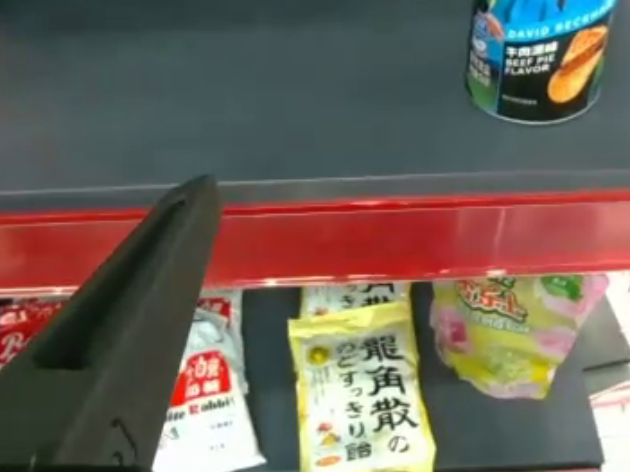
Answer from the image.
Give the depth of the pale green packet at [519, 323] relative to the camera. Measure in meters.

Approx. 0.553 meters

Give the depth of the yellow packet at [359, 397] relative to the camera. Measure in meters.

Approx. 0.609 meters

Give the depth of point [237, 160] relative to the camera. Measure in meters.

Approx. 0.286 meters

Give the depth of point [521, 212] relative to the camera. Measure in meters.

Approx. 0.262 meters

Give the depth of point [33, 286] relative to the camera. Measure in meters.

Approx. 0.293 meters

Give the depth of point [413, 410] relative to the camera. Measure in meters.

Approx. 0.600 meters

